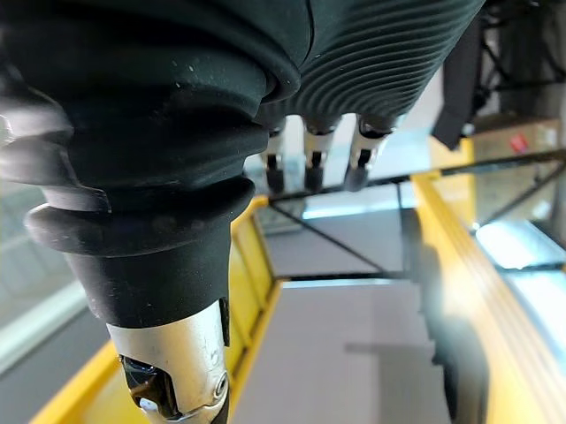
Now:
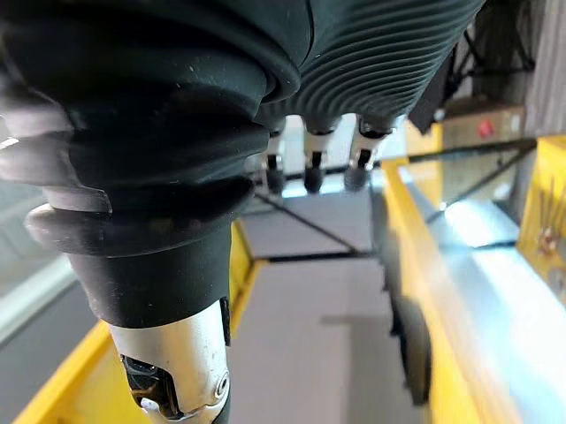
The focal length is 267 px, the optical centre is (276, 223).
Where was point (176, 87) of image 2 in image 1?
on the gripper
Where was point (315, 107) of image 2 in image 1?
on the gripper
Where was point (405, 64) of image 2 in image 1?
on the gripper
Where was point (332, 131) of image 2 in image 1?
on the gripper
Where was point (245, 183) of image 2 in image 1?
on the gripper
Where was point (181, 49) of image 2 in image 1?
on the gripper
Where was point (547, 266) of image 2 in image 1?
out of view
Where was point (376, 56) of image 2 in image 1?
on the gripper
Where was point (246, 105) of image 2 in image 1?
on the gripper
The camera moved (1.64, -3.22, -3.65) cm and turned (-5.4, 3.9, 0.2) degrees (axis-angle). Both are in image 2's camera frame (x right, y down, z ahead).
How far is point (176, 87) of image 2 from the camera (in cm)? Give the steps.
Same point in image 1: it moves with the camera, so can't triangulate
Depth ~ 4.7 cm
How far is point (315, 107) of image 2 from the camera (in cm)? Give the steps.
Same point in image 1: it moves with the camera, so can't triangulate
Depth ~ 10.7 cm
